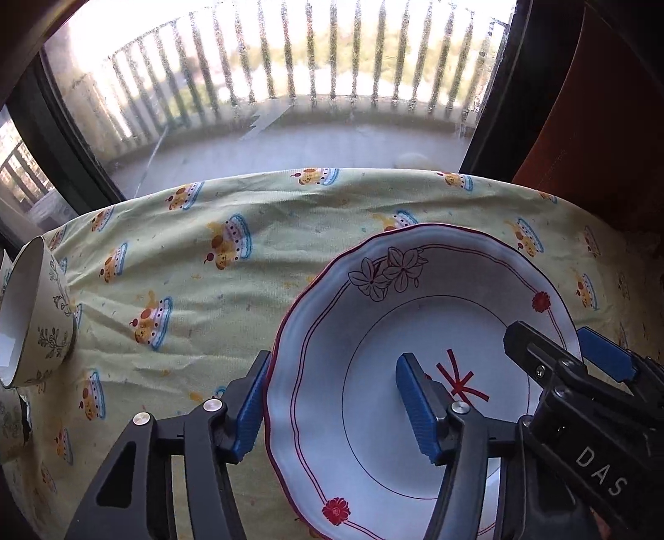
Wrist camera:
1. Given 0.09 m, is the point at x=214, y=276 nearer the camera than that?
no
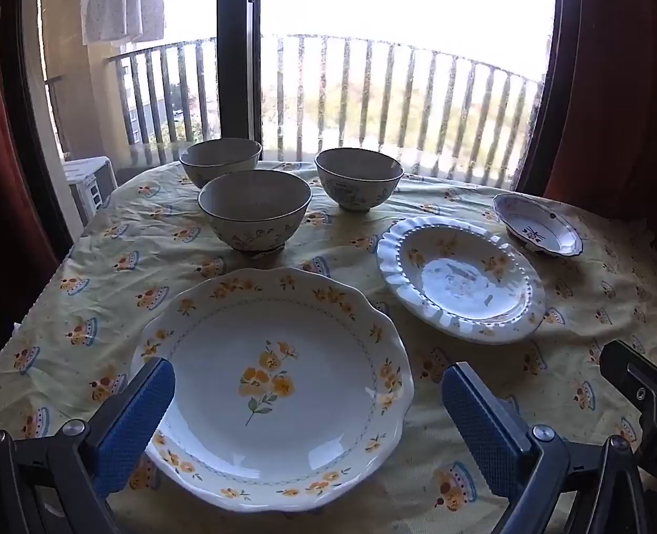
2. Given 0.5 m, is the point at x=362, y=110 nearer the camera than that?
no
